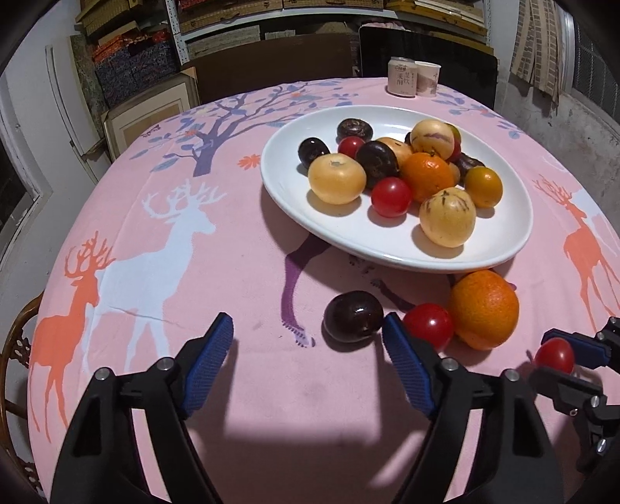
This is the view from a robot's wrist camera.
**Is the camera closer to the point at (x=490, y=294) than to the point at (x=454, y=143)?**
yes

**How far into the scene is the point at (x=386, y=202), counting from the camera in millimetres? Reply in plain English.**
The depth is 156 millimeters.

**Please report the distance between the lens and the point at (x=319, y=180). (Unit: millimetres) Reply in plain English.**
Approximately 163 millimeters.

**how far between the point at (x=490, y=294) and the point at (x=454, y=143)
(Unit: millimetres) Reply in plain English.**
139 millimeters

